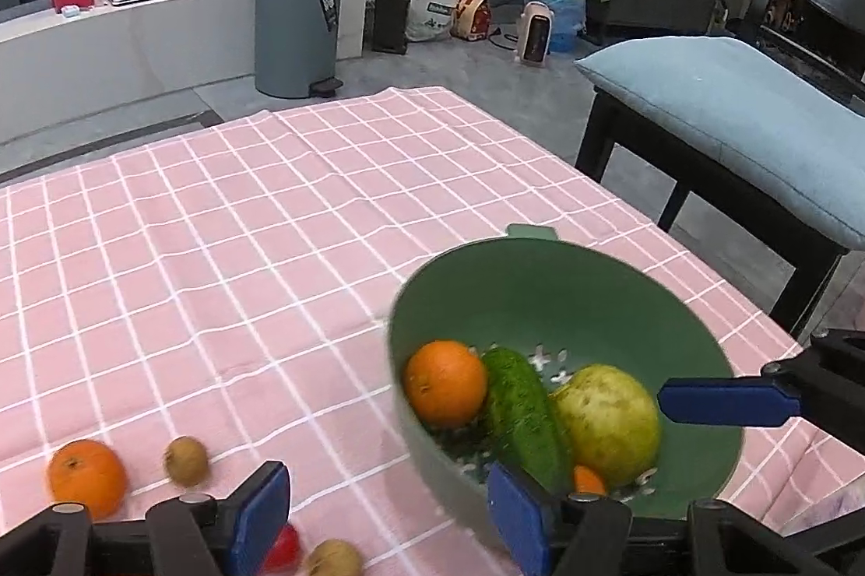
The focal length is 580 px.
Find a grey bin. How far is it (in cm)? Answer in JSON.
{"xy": [297, 25], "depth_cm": 144.8}
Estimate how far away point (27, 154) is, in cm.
134.1
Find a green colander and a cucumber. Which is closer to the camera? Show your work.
Green colander: at (549, 289), depth ≈ 36.4 cm
Cucumber: at (525, 418), depth ≈ 26.6 cm
Compare the depths: 26.6 < 36.4
Closer: cucumber
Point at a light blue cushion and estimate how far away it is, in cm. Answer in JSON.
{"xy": [744, 125], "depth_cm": 54.5}
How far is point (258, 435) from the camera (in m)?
0.326
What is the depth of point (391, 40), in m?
1.962
